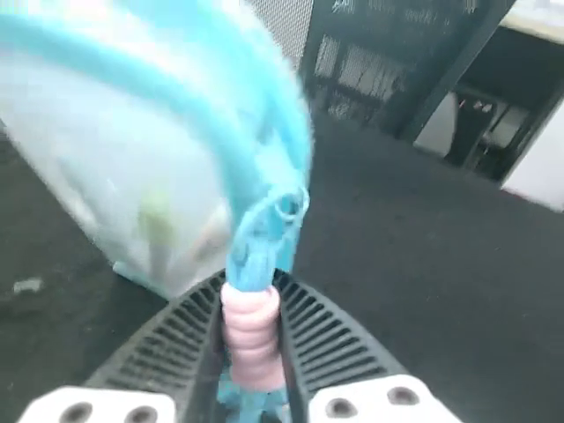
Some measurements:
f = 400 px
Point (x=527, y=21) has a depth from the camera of 119 cm.
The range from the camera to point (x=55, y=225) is 30 cm.
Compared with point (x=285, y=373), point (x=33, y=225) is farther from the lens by 19 cm.
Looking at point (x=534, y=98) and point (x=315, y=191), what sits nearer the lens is point (x=315, y=191).
